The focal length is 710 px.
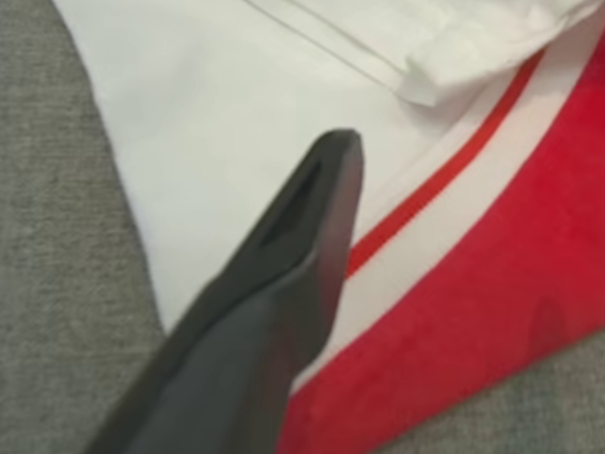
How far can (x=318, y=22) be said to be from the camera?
0.510 ft

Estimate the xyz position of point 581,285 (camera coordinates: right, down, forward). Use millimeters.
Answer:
(54, 12, 135)

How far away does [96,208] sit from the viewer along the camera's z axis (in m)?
0.141

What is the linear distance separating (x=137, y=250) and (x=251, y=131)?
0.099 feet

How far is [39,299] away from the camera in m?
0.133

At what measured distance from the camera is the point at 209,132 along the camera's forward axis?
0.145m

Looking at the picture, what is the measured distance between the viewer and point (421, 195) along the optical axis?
141 mm

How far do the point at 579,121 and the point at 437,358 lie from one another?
0.204 feet

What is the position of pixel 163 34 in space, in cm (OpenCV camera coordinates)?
(-2.9, -4.0, 15.4)

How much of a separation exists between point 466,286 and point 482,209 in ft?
0.054

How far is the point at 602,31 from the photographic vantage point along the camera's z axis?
0.487ft

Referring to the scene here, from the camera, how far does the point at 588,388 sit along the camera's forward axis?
0.130 m

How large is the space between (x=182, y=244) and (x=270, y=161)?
0.88 inches

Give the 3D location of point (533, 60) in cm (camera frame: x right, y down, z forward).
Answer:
(5.1, -3.7, 15.2)

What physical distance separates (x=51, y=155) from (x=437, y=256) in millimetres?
74

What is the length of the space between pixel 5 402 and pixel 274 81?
0.239 feet

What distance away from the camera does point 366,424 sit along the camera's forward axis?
0.412 ft

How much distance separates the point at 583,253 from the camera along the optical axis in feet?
0.452
